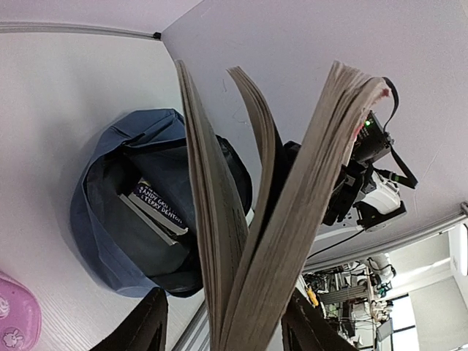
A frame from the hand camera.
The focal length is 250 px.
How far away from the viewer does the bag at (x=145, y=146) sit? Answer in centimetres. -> 43.7 cm or so.
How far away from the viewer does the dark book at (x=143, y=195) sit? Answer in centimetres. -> 43.4 cm or so.
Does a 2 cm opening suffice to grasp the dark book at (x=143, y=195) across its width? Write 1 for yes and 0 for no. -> 0
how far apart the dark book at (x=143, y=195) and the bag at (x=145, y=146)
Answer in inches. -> roughly 3.5 in
